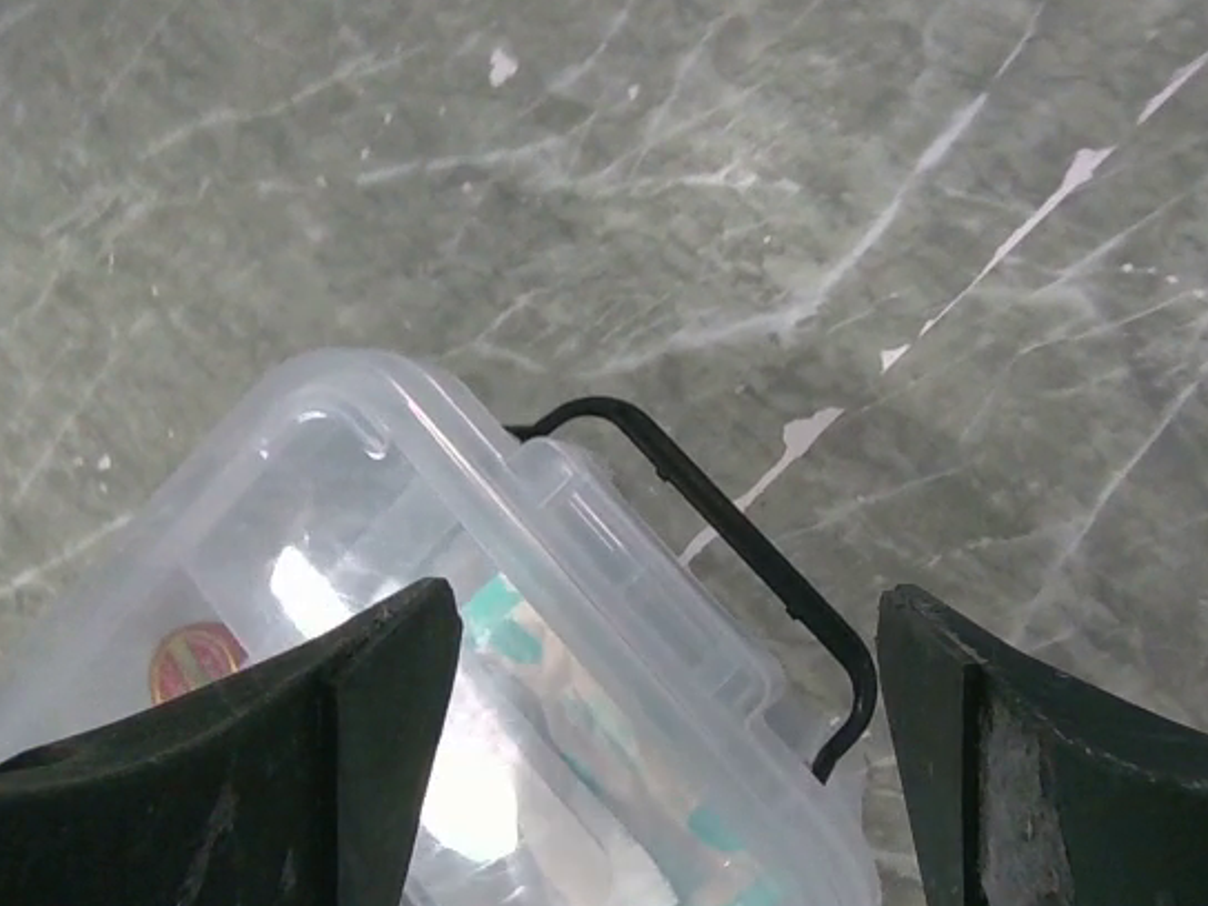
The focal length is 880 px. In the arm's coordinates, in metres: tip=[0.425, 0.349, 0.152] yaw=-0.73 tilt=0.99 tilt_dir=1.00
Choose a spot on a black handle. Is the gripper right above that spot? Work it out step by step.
Black handle: at (804, 605)
Where the gripper would land: (789, 580)
Offset right in the image: about 0.005 m
Offset up in the image: about -0.009 m
Image right, in the arm's axes = (cos(yaw), sin(yaw)) = (cos(-0.73), sin(-0.73)) = (0.745, -0.667)
Image up, in the arm's axes = (-sin(yaw), cos(yaw)) = (0.667, 0.745)
Move = offset right * image right + offset up * image up = 0.005 * (0.745, -0.667) + (-0.009) * (0.667, 0.745) = (-0.002, -0.010) m
New position = tip + move = (0.425, 0.349) + (-0.002, -0.010) = (0.423, 0.339) m
Length of the move = sqrt((-0.002)^2 + (-0.010)^2) = 0.010 m
Lined up (within 0.02 m)? 0.010 < 0.02, so yes
